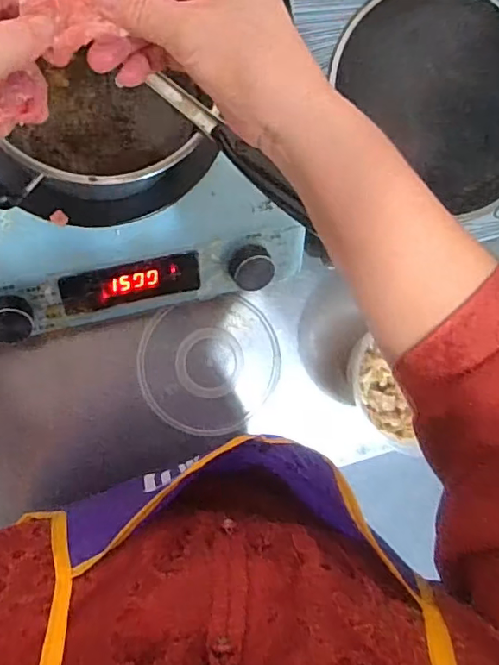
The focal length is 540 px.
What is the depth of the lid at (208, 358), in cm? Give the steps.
Edges: (135, 366), (281, 366)
Real size ≈ 14.8 cm
Apparent size = 281 - 135 = 146 px
Distance = focal length × real size / apparent size = 540 × 14.8 / 146 = 54.7 cm
